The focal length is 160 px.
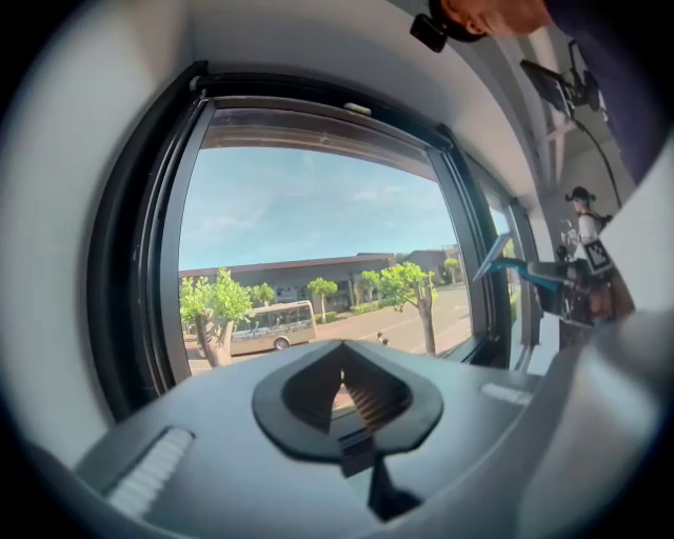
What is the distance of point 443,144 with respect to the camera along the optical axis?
443 millimetres

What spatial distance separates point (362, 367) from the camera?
81 millimetres

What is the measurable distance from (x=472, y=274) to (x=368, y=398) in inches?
23.76

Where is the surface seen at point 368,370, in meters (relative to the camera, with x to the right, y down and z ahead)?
(0.017, 0.057, 0.077)

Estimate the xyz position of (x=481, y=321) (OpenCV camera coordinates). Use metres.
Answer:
(0.511, 0.198, 0.429)

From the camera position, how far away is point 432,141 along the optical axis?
42.7cm

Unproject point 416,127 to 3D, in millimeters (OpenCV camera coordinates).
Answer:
(255, -444, 382)

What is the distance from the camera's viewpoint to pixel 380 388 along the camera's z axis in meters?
0.069

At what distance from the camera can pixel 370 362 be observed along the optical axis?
76 millimetres

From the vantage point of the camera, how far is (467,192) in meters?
0.450

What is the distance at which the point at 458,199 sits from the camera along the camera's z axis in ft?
1.550

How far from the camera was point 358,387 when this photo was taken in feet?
0.282

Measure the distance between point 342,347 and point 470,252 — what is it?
604 millimetres

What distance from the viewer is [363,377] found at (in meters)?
0.080
